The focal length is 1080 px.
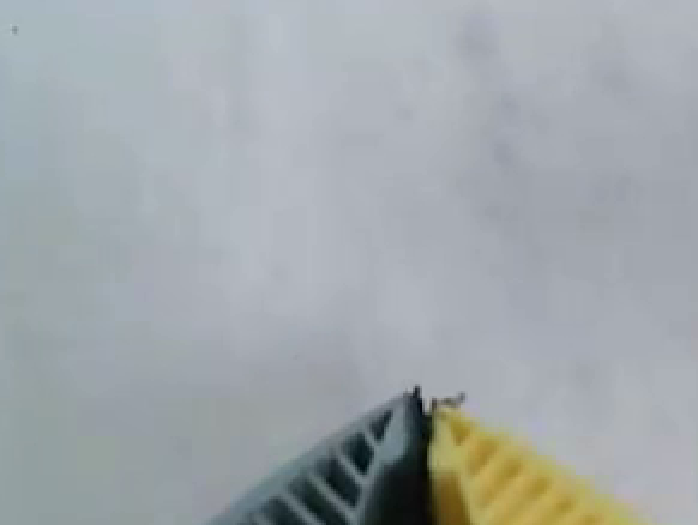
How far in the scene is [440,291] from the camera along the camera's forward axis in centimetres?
17.6

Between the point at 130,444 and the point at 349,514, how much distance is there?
8.4 centimetres

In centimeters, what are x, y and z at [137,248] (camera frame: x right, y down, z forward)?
(-3.7, -0.3, 19.9)

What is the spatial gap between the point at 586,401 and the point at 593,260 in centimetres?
2.3

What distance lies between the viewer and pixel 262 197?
194mm

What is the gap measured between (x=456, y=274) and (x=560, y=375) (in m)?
0.024

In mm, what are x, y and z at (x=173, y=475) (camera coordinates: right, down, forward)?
(-28, 35, 182)

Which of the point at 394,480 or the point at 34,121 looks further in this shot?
the point at 34,121

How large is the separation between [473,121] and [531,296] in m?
0.034

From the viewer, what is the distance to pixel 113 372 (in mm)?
192

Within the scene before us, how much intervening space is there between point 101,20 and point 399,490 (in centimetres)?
13.4

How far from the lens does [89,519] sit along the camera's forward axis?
185 mm

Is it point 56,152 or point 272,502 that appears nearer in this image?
point 272,502

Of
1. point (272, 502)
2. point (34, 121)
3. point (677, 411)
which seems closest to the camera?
point (272, 502)

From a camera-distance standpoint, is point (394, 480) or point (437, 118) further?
point (437, 118)

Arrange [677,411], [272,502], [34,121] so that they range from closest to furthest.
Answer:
[272,502] < [677,411] < [34,121]

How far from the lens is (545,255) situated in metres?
0.171

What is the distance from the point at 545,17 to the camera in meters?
0.185

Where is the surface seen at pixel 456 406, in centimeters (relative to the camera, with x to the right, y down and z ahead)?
(1.7, 2.3, 16.8)

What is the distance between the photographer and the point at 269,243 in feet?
0.623

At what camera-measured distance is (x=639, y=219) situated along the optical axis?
6.60 inches

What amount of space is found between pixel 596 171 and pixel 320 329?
0.052m

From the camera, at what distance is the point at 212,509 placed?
0.177 metres
